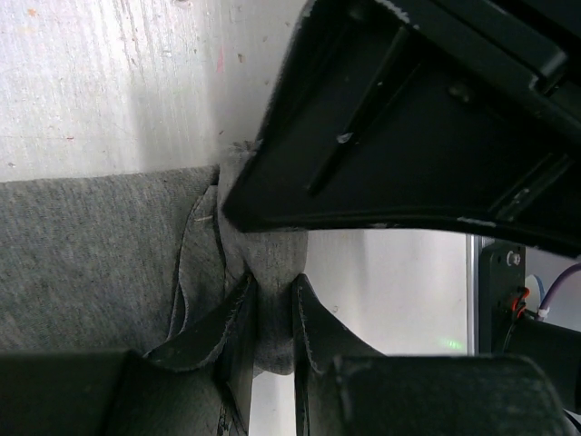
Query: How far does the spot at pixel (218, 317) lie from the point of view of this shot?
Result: 9.6 centimeters or so.
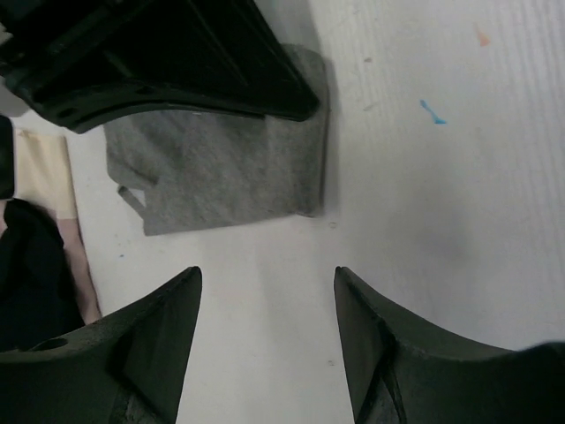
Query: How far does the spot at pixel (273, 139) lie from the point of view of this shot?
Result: 18.1 centimeters or so.
